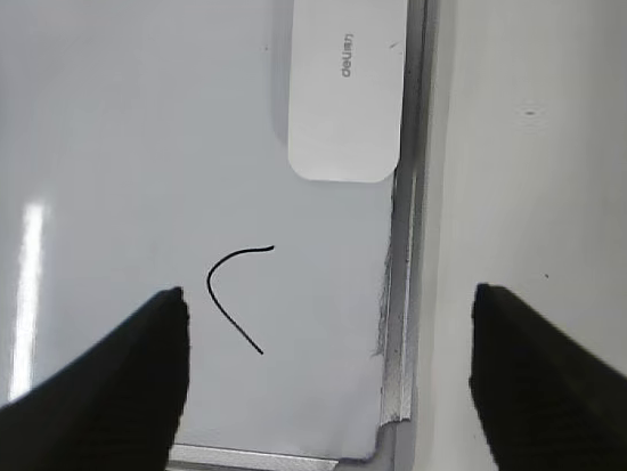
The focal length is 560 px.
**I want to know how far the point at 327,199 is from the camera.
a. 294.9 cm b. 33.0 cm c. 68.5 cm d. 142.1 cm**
b. 33.0 cm

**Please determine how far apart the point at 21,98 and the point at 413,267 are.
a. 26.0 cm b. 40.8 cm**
a. 26.0 cm

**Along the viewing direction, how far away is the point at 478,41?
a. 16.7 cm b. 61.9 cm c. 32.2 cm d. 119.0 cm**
c. 32.2 cm

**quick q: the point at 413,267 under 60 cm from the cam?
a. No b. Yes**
b. Yes

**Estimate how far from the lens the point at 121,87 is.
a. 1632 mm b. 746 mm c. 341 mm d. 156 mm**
c. 341 mm

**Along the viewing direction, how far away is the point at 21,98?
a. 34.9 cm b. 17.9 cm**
a. 34.9 cm

